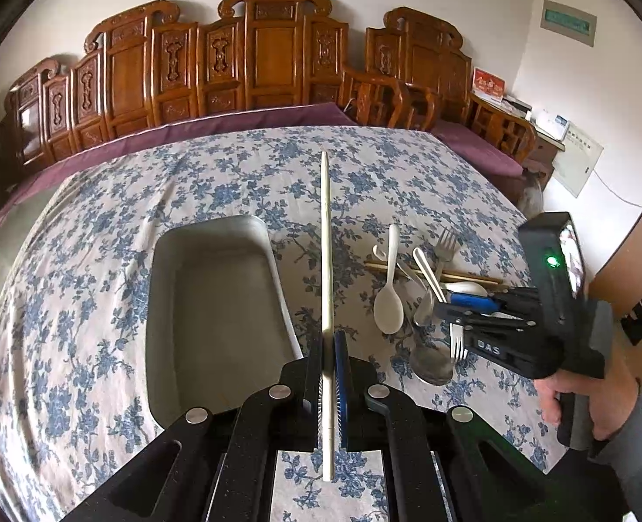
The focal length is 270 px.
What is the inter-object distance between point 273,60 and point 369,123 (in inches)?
22.04

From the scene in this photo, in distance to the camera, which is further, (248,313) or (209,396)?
(248,313)

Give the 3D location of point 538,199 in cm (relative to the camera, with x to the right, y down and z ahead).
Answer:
(146.5, -43.7, 134.1)

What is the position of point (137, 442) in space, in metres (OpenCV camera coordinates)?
(-0.166, 0.159, 0.154)

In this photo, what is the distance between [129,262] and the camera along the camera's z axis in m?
0.286

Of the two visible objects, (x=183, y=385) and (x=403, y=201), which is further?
(x=403, y=201)

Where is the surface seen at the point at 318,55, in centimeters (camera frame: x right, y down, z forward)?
(-2.1, -97.3, 99.1)

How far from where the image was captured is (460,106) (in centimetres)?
126.9

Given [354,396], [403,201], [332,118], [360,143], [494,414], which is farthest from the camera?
[332,118]

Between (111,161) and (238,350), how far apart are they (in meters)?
0.616

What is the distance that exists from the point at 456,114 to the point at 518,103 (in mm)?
548

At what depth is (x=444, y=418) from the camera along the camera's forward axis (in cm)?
6.5

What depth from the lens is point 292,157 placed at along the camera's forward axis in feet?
1.623

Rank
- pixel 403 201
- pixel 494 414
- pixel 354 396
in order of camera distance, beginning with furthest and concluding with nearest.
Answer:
pixel 403 201
pixel 494 414
pixel 354 396

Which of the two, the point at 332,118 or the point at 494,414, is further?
the point at 332,118

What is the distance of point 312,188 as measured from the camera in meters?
0.421

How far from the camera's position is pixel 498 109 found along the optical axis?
1.081 meters

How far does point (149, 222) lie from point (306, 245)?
9.58 inches

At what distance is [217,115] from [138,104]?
16.35 inches

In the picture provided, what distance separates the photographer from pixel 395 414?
66 millimetres

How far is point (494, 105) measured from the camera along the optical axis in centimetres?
116.8

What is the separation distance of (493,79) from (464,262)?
5.624 feet

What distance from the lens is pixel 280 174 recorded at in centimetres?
44.5
